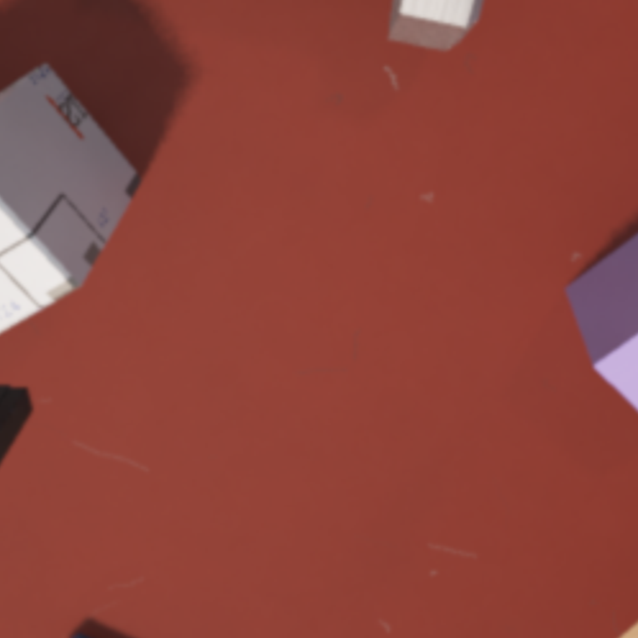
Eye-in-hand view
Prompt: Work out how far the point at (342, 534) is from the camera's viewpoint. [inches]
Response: 9.6 inches, roughly.

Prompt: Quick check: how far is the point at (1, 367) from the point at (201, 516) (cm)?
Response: Best guess: 6.7 centimetres.

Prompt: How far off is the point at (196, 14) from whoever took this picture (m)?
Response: Depth: 0.162 metres.

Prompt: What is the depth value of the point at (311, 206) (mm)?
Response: I'd estimate 185 millimetres.

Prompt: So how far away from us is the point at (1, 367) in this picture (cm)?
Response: Looks like 21.6 centimetres.

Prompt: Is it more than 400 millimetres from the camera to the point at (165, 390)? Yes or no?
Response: no

